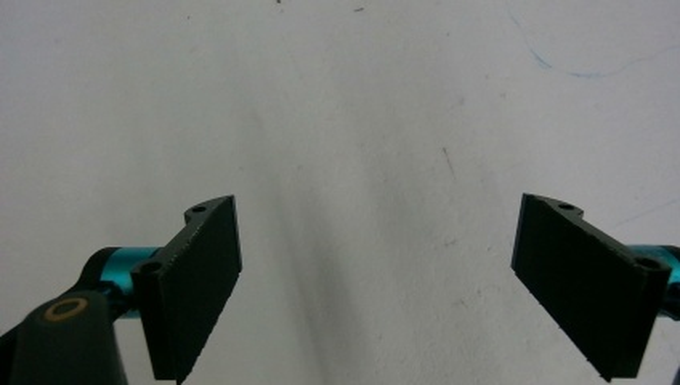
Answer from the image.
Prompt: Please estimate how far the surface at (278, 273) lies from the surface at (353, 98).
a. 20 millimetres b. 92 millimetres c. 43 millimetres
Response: b

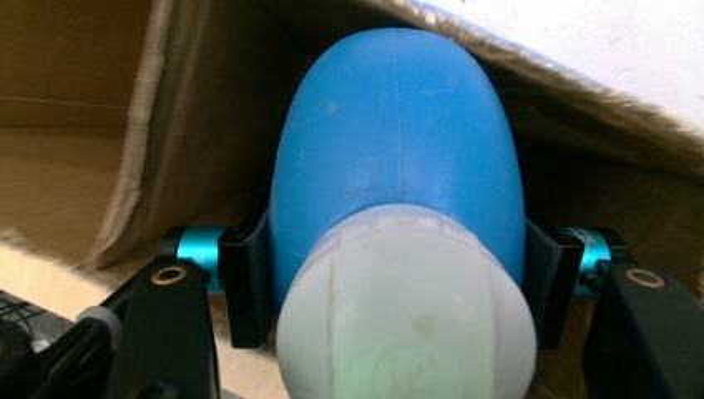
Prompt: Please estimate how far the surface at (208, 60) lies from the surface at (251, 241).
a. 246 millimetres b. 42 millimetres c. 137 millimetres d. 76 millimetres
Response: d

